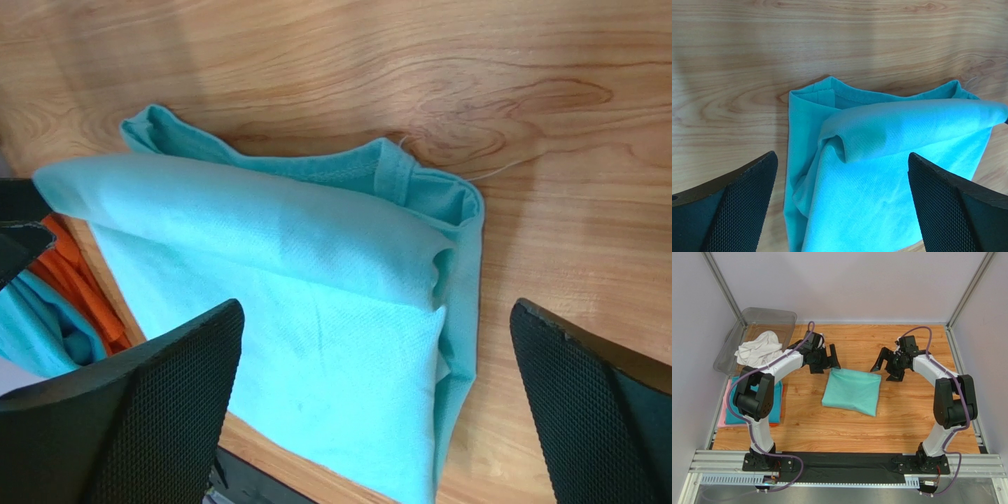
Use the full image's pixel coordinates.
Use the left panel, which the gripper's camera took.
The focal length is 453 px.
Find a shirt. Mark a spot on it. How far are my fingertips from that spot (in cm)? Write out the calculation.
Where the fingertips would meet: at (379, 302), depth: about 14.9 cm
Shirt: at (296, 304), depth: about 21.8 cm
Ahead = object depth - fingertip depth = 21.8 - 14.9 = 6.9 cm
Right of the fingertips: about -4.0 cm
Down from the fingertips: about 0.9 cm
Distance = sqrt(ahead^2 + right^2 + down^2) = sqrt(6.9^2 + (-4.0)^2 + 0.9^2) = 8.0 cm
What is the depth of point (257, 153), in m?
0.241
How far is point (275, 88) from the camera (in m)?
0.211
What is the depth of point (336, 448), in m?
0.256
